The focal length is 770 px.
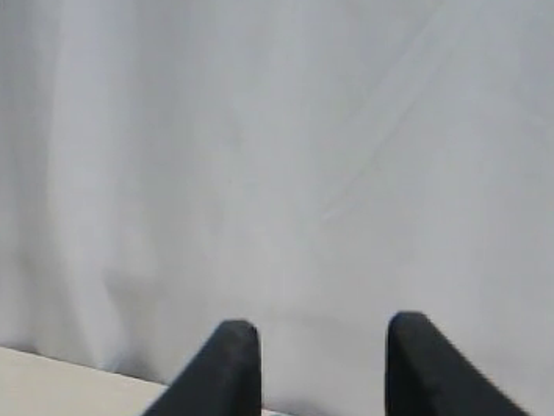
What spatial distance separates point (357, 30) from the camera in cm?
67.8

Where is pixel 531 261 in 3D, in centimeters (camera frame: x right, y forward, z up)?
(23.6, 71.3, -5.0)

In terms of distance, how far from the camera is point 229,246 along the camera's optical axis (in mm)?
783

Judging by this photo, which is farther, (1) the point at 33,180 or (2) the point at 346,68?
(1) the point at 33,180

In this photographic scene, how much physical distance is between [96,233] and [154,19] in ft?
0.780

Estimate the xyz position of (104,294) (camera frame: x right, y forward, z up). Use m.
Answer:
(-0.187, 0.844, -0.094)

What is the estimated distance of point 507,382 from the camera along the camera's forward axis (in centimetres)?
76.2

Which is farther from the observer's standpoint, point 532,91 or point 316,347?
point 316,347

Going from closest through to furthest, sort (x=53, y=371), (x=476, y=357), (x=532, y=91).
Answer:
(x=532, y=91), (x=476, y=357), (x=53, y=371)

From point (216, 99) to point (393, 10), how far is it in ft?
0.606

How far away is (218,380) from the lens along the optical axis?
9.5cm

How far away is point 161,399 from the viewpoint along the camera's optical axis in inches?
3.58

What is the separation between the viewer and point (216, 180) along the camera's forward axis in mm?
760

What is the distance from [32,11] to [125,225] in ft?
0.752

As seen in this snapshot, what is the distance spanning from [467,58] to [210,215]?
291 mm

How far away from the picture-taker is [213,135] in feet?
2.443

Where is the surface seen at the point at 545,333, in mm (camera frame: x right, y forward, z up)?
(256, 735, -120)

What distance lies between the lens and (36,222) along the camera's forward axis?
83.1 cm

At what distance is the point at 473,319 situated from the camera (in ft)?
2.450

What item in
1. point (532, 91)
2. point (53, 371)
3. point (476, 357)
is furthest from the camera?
point (53, 371)

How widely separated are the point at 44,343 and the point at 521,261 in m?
0.531

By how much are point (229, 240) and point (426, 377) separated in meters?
0.690

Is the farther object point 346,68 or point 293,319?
point 293,319
